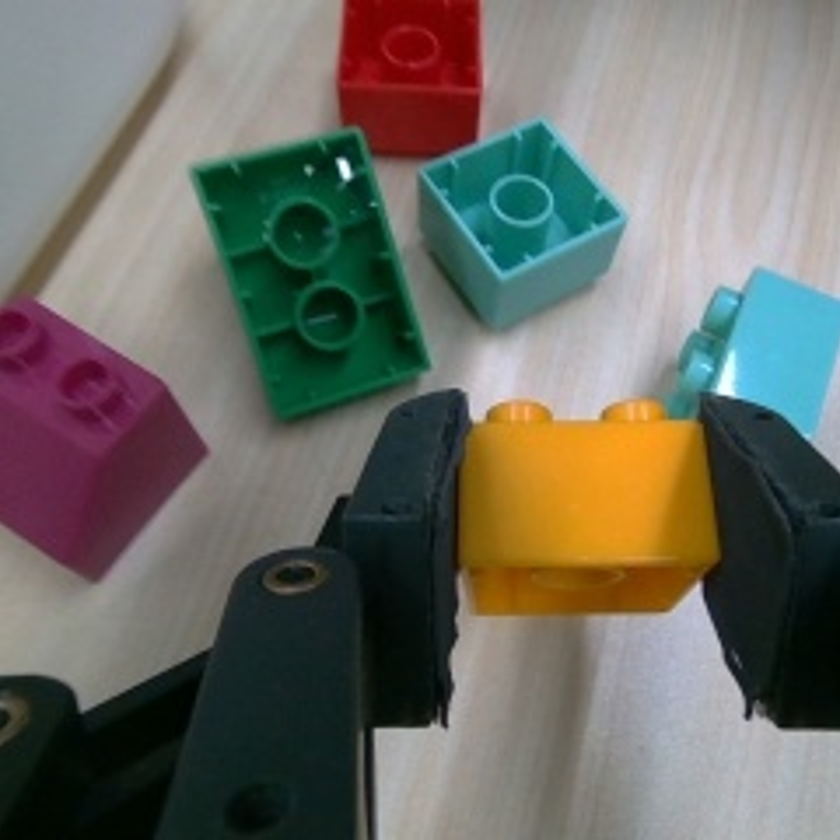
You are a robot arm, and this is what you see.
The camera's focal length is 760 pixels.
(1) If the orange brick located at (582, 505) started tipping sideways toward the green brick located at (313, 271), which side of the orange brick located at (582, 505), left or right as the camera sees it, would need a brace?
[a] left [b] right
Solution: a
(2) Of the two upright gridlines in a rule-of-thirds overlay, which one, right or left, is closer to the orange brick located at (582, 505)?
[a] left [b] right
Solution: b
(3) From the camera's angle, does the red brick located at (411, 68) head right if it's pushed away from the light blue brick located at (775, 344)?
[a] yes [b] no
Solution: b
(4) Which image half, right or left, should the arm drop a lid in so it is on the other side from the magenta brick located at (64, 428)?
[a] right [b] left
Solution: a
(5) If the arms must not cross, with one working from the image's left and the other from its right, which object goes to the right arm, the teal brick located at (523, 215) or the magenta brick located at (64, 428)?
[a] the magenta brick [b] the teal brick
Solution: b
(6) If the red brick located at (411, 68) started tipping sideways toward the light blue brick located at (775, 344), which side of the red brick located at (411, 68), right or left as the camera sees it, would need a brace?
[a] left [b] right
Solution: b
